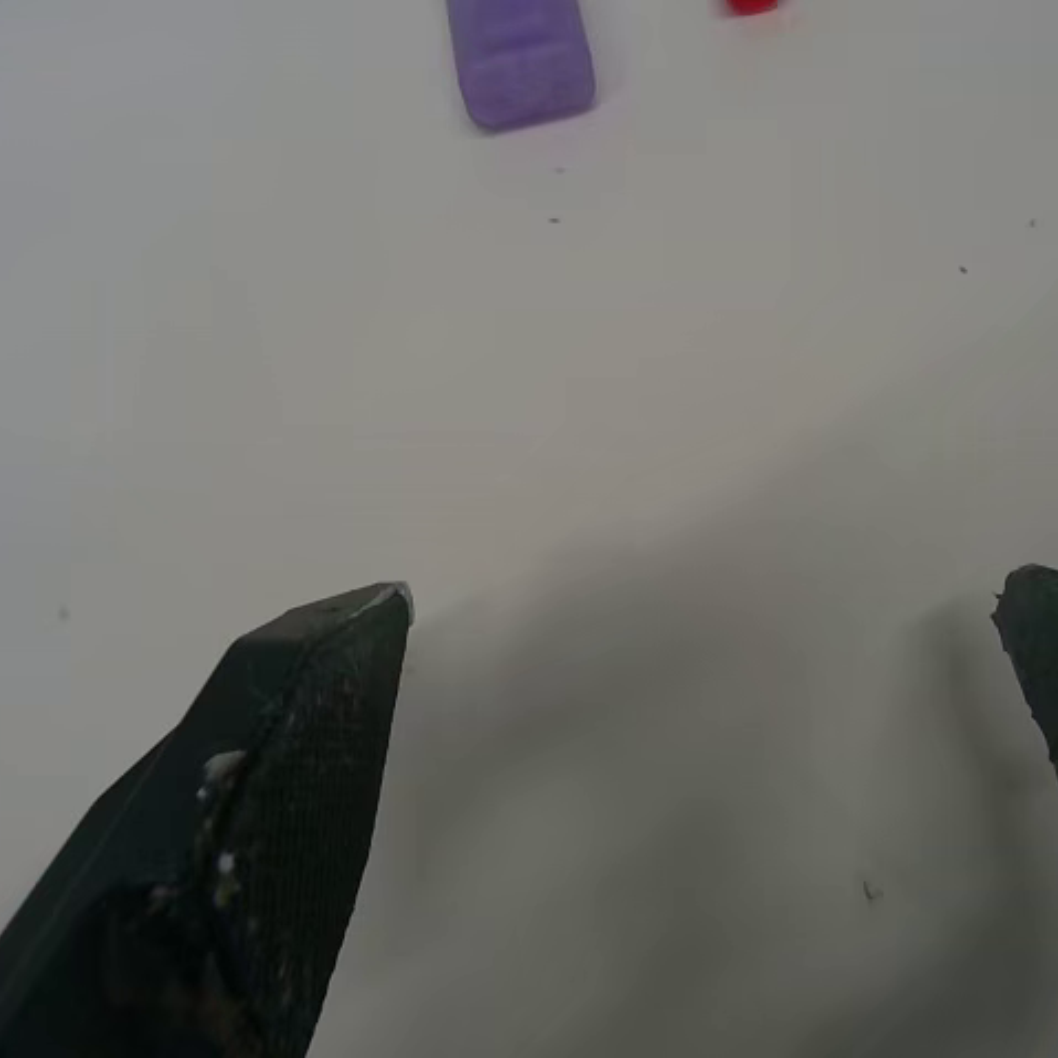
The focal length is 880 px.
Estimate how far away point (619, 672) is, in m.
0.126
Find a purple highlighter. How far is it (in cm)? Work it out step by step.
Position in the image: (520, 47)
Edge pixels: (459, 67), (587, 45)
Size in the image = √((587 − 459)² + (67 − 45)²) = 130 px
Real size ≈ 2.6 cm
Distance from the camera = focal length × real size ÷ size in the image = 880 × 2.6 ÷ 130 = 17.6 cm
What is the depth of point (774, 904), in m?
0.111
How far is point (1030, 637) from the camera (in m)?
0.094
